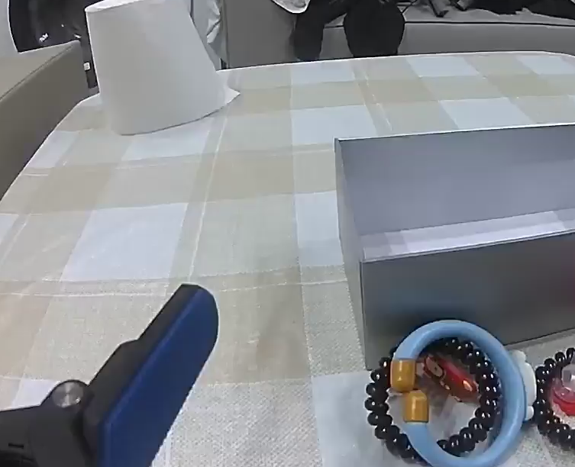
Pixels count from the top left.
Input: What's the z-distance of the surface at <222, 52> from the camera? Answer in a sentence.
Output: In this image, the depth of the surface at <222, 52> is roughly 1173 millimeters.
Input: So how far away from us is the surface at <368, 220> in this picture? Answer in a sentence.
Output: Relative to the camera, the surface at <368, 220> sits at a depth of 261 millimeters.
Input: the depth at the surface at <547, 117>? Answer in a sentence.
Output: The surface at <547, 117> has a depth from the camera of 377 millimeters.
